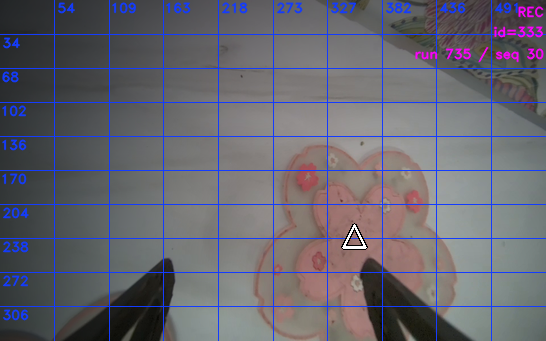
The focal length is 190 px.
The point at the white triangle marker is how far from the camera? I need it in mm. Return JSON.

{"result_mm": 138}

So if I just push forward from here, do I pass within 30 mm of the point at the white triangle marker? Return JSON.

{"result": false}

